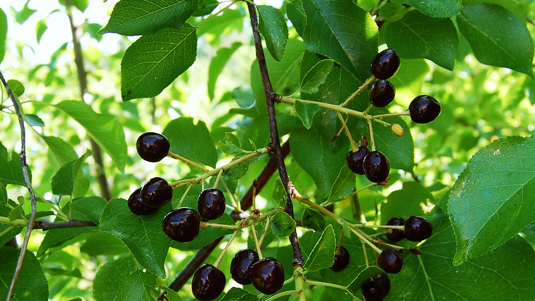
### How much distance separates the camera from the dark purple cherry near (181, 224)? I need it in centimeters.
Around 17.3 centimeters

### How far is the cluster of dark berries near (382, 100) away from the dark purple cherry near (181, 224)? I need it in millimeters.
Around 58 millimeters

